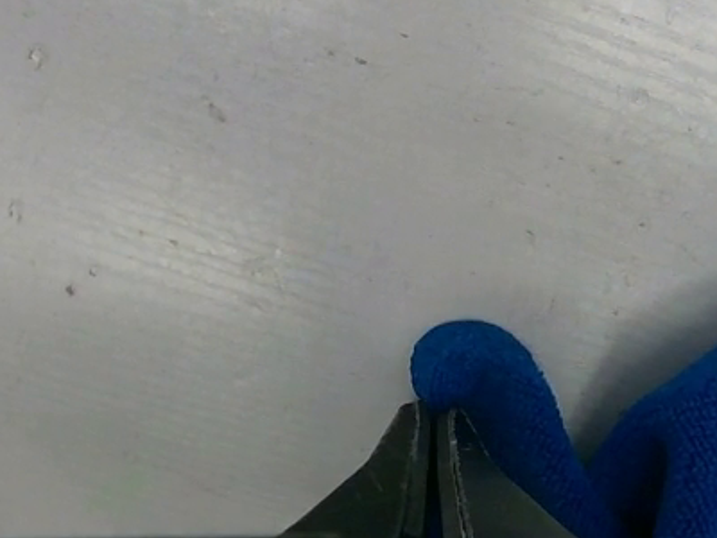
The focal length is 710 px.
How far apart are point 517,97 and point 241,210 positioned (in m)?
0.06

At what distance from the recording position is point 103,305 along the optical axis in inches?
5.98

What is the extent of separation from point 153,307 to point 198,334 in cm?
1.0

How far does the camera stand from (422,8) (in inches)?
5.04

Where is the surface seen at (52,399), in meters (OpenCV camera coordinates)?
(-0.066, 0.029, 0.160)

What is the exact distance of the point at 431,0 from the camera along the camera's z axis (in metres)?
0.13

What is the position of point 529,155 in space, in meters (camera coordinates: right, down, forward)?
(0.032, -0.021, 0.131)

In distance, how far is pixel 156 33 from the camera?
0.14m

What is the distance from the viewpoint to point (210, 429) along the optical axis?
15.6cm

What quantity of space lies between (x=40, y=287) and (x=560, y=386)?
0.11 meters

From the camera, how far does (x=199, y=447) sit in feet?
0.52

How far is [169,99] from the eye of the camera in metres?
0.14

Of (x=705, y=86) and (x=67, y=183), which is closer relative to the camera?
(x=705, y=86)

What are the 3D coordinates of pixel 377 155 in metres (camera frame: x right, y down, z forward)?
(0.004, -0.021, 0.136)

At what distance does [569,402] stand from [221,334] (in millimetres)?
74

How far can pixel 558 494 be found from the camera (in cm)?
13.1

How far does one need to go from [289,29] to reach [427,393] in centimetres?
7.3

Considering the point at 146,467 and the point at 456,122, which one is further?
the point at 146,467

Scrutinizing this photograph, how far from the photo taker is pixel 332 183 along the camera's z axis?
5.45 inches

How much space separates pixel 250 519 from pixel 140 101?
0.09 m
